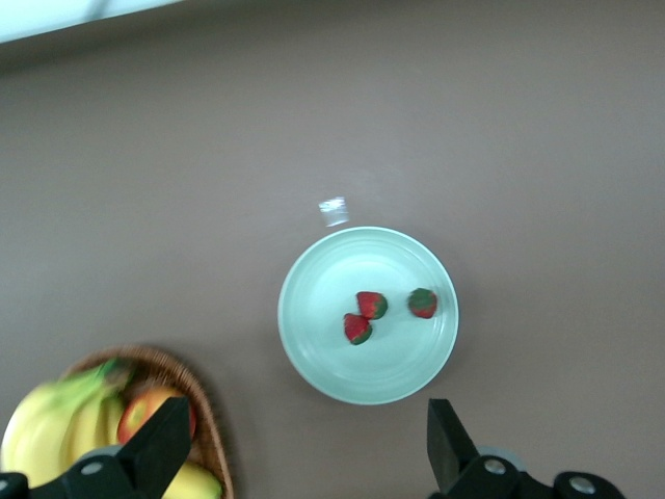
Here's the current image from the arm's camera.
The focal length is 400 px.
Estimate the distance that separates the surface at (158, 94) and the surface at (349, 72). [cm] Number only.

22.9

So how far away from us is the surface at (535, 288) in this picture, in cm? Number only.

45.4

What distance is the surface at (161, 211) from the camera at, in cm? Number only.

48.0

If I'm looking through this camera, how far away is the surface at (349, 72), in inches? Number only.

18.2

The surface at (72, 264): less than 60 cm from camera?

Yes.

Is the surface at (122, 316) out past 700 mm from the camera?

No.

